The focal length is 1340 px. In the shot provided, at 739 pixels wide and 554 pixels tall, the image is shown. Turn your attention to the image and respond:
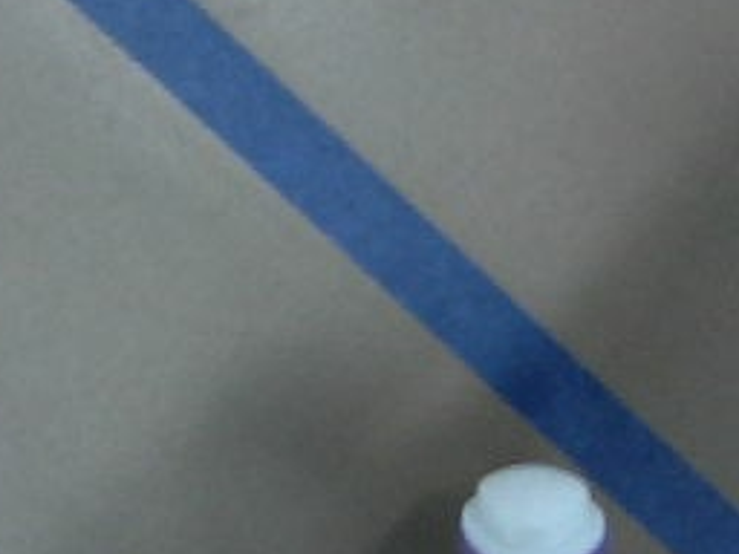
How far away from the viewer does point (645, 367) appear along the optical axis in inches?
6.39

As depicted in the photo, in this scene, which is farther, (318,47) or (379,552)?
(379,552)

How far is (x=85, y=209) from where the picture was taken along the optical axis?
0.162m

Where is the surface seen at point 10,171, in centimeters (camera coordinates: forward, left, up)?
(16.1, 4.3, 1.3)

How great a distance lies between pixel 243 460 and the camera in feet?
0.560

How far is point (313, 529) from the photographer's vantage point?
173 millimetres

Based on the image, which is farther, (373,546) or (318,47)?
(373,546)

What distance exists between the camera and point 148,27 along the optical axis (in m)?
0.154

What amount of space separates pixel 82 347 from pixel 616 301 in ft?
0.215

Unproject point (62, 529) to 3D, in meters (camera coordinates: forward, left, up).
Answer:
(0.176, 0.039, -0.032)

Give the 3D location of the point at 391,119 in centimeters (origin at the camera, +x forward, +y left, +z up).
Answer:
(15.5, -0.3, 1.8)

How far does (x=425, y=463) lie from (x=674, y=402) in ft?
0.104

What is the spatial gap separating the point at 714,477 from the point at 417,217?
0.163 ft

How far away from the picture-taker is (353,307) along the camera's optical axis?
163 mm

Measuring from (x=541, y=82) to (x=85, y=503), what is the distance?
0.260 ft

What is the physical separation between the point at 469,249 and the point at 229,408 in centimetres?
3.6

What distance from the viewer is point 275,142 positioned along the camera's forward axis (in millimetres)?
157

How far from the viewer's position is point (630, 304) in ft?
0.524

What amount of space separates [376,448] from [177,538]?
29 millimetres

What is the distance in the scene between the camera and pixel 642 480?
6.58 inches
